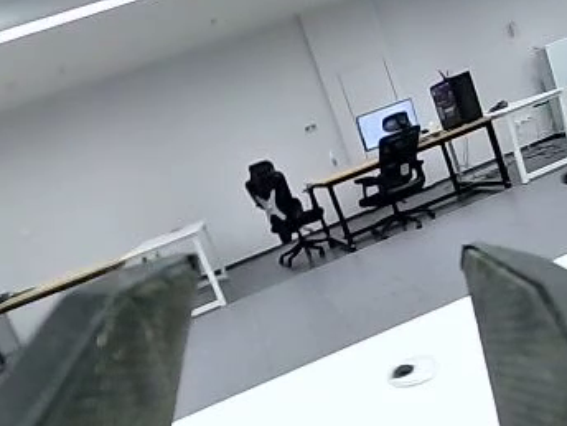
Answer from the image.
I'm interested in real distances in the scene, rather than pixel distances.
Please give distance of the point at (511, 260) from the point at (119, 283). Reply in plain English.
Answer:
From the point at (511, 260) to the point at (119, 283) it is 2.5 in.
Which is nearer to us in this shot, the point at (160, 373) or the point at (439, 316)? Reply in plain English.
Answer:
Of the point at (160, 373) and the point at (439, 316), nearest the camera position is the point at (160, 373).
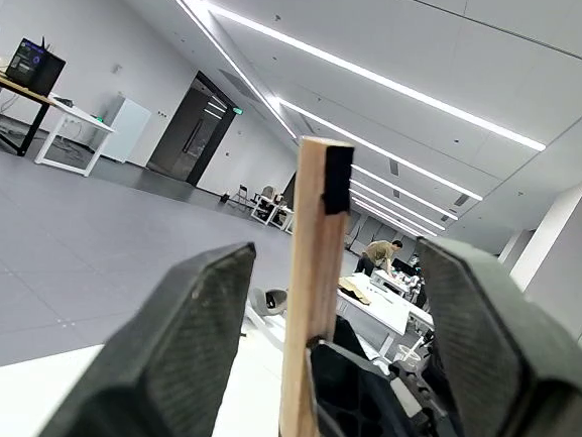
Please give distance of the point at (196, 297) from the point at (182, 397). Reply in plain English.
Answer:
From the point at (196, 297) to the point at (182, 397) it is 0.7 in.
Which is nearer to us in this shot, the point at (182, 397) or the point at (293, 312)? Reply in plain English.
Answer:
Of the point at (182, 397) and the point at (293, 312), nearest the camera position is the point at (182, 397).
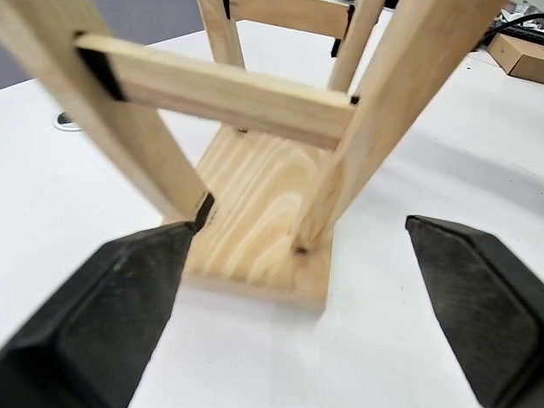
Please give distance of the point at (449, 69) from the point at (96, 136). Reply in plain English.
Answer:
From the point at (449, 69) to the point at (96, 136) it is 4.8 in.
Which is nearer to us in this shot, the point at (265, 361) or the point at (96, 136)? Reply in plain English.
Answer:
Of the point at (265, 361) and the point at (96, 136), nearest the camera position is the point at (96, 136).
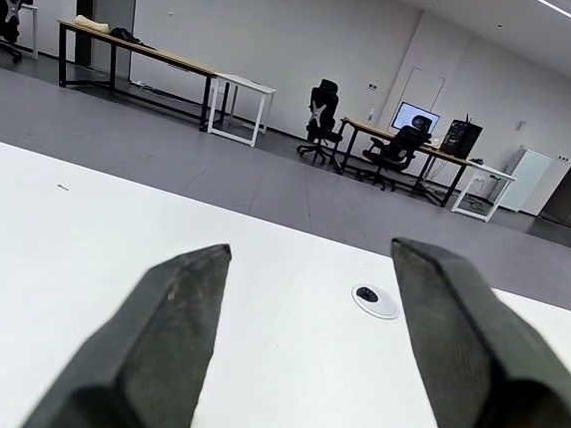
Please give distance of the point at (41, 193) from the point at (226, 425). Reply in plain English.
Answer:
From the point at (41, 193) to the point at (226, 425) it is 13.9 in.
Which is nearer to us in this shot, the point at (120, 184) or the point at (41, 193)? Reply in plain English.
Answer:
Of the point at (120, 184) and the point at (41, 193), nearest the camera position is the point at (41, 193).
